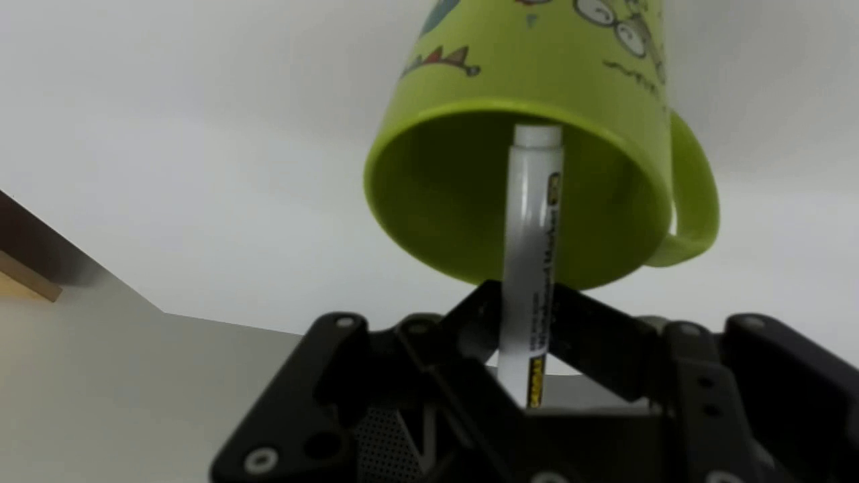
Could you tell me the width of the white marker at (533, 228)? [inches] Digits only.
0.5
